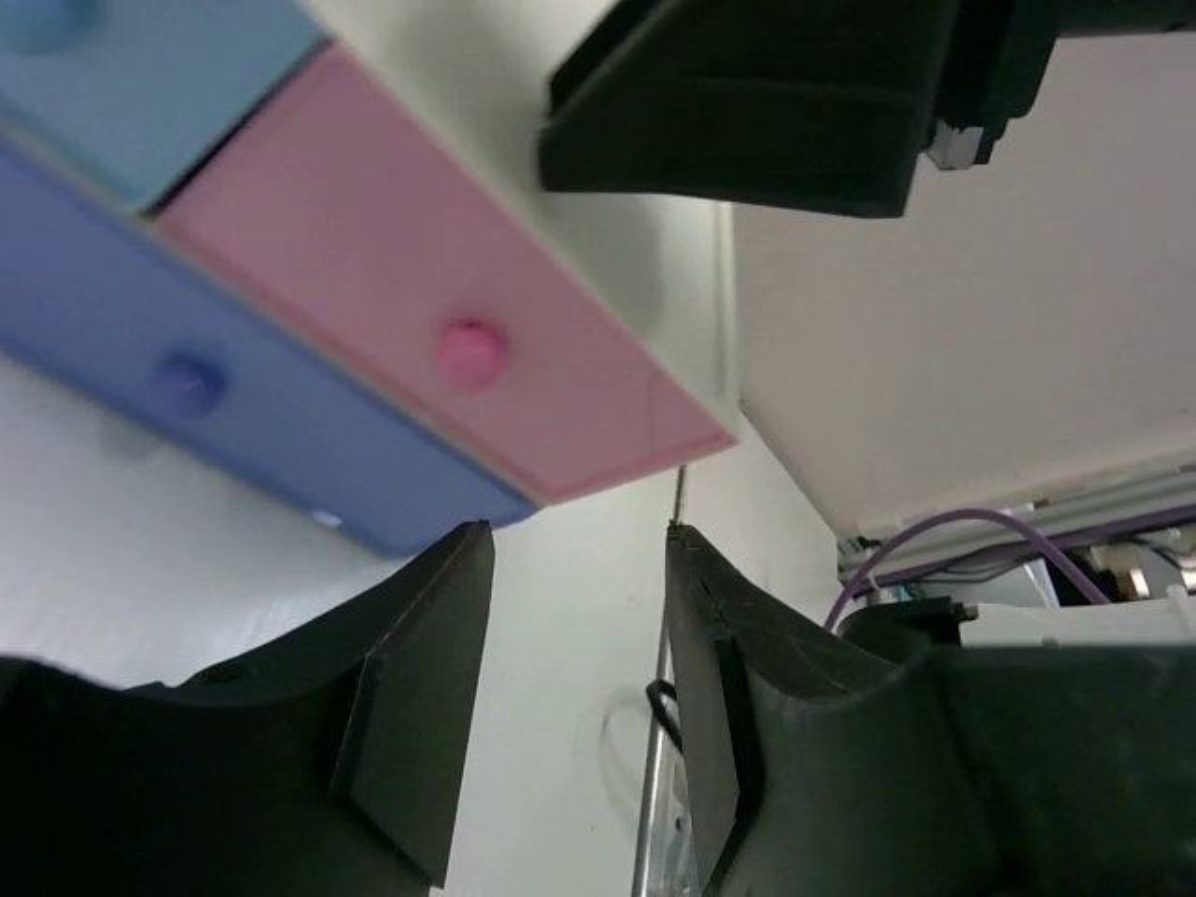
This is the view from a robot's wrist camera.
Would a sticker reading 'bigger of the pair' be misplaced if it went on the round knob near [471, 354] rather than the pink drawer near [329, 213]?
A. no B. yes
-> B
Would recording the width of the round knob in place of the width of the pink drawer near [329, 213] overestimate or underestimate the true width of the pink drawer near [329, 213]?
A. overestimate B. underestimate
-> B
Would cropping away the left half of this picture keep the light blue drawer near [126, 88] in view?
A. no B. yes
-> A
